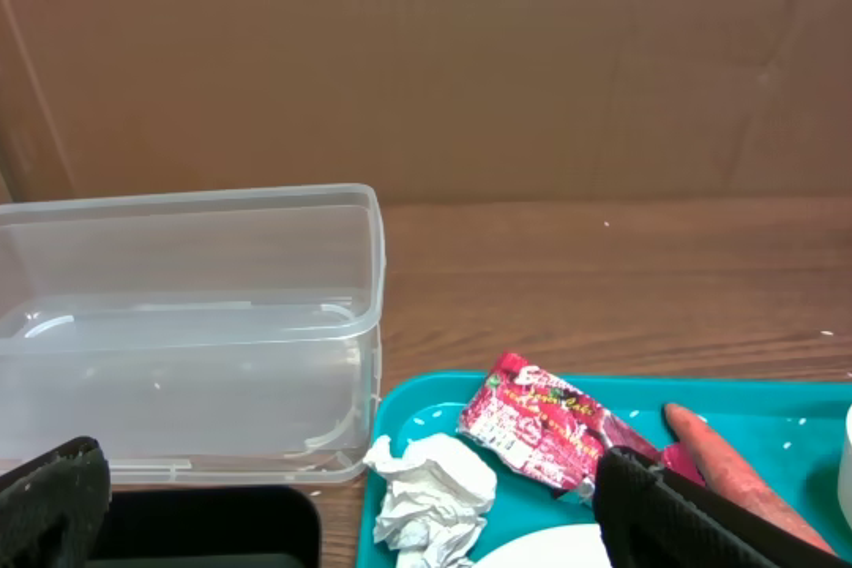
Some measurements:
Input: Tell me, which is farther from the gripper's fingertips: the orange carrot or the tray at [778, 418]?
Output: tray
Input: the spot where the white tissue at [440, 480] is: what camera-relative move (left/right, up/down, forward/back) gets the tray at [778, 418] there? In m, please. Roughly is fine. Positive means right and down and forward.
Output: [-0.21, +0.01, -0.06]
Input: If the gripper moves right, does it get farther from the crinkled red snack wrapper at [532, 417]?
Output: no
